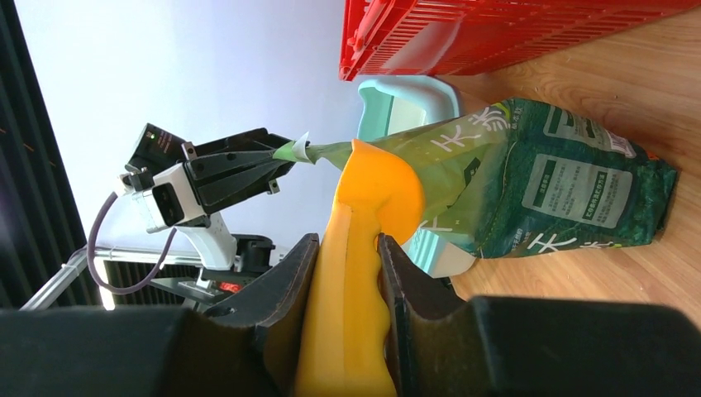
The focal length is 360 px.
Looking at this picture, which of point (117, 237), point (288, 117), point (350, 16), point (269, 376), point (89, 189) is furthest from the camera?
point (117, 237)

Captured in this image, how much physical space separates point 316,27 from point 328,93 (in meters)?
0.150

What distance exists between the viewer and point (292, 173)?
980 millimetres

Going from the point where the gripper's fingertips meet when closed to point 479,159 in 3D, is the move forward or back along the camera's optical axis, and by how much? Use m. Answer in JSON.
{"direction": "forward", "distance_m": 0.072}

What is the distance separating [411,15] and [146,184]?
283 millimetres

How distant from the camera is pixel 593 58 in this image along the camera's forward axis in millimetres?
359

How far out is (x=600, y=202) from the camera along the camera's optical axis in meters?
0.248

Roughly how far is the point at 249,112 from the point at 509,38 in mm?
686

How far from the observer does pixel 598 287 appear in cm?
33.0

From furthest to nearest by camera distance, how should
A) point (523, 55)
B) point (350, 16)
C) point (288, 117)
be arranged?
point (288, 117) → point (350, 16) → point (523, 55)

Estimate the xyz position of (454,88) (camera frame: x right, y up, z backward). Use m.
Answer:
(0.147, 0.147, -0.485)

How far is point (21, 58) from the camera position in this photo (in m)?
1.959

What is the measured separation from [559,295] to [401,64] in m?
0.353

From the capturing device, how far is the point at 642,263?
28.9 cm

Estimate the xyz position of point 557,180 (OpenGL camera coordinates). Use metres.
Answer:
(0.144, 0.011, -0.240)

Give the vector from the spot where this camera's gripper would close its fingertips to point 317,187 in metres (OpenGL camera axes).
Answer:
(-0.078, 0.044, -0.856)

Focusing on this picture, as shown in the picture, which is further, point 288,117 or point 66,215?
point 66,215

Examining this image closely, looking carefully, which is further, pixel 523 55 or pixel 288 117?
pixel 288 117

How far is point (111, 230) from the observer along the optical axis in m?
1.074

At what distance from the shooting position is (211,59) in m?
0.831

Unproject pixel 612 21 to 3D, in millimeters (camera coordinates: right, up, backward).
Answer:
(214, 142, -284)

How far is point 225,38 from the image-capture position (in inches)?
31.95

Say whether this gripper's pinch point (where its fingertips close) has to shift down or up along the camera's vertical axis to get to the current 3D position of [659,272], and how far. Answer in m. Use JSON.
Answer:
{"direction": "down", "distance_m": 0.041}

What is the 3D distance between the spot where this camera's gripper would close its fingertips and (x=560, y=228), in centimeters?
18.8

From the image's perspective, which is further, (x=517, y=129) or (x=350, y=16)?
(x=350, y=16)

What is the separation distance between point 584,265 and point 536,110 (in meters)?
0.203

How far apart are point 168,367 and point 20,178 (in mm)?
2985
